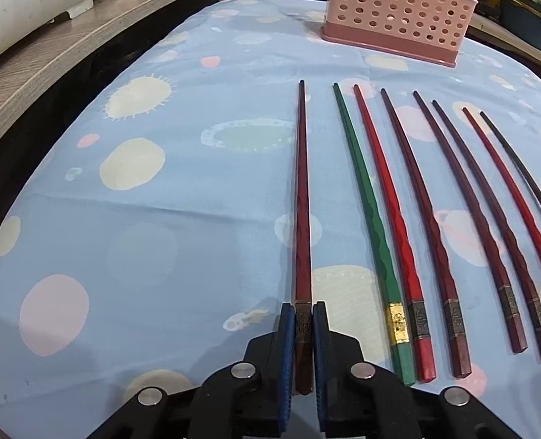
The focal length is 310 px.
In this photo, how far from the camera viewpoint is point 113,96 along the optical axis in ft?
0.788

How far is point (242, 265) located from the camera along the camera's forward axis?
145 mm

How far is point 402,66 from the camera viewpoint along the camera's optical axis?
0.286m

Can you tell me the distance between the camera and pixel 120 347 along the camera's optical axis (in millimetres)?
117

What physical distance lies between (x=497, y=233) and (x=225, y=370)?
18.2 cm

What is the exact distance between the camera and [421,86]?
0.854 ft

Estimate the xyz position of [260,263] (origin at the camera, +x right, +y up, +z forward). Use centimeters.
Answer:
(-0.5, -2.1, 14.5)

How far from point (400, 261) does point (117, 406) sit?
0.502ft

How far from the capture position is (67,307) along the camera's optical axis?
0.417 ft

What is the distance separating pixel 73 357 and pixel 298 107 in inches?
8.65

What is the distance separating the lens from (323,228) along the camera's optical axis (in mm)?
158

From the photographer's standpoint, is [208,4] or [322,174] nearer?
[322,174]

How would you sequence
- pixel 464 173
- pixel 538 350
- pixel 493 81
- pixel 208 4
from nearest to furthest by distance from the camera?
pixel 538 350 < pixel 464 173 < pixel 493 81 < pixel 208 4

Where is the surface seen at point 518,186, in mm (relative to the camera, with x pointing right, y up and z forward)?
(197, 30, 184)

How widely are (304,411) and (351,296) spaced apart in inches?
2.26

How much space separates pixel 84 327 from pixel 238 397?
0.100 m

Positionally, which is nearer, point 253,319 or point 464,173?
point 253,319

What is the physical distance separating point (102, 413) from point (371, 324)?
0.129 m

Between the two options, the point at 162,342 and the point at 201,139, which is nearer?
the point at 162,342

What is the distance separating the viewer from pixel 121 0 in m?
0.285

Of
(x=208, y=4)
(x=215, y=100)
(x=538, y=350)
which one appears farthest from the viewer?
(x=208, y=4)

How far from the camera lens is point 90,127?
0.213m

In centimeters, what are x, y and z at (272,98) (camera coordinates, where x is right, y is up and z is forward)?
(0.0, 9.7, 23.1)
